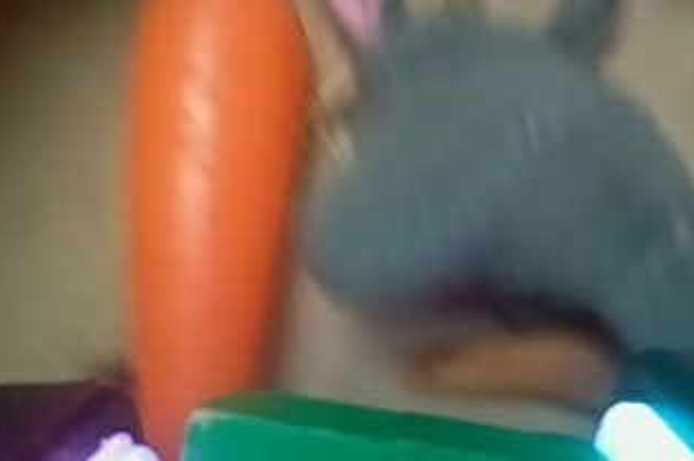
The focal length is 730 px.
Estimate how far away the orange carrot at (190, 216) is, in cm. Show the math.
Physical span ≈ 2.7 cm
Endpoints: (125, 212), (295, 223)
Span in the image = √((295 - 125)² + (223 - 212)²) = 170 px
Distance = focal length · physical span / span in the image = 730 · 2.7 / 170 = 11.6 cm
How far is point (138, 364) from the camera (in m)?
0.108
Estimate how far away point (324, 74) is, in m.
0.133
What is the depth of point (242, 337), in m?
0.110
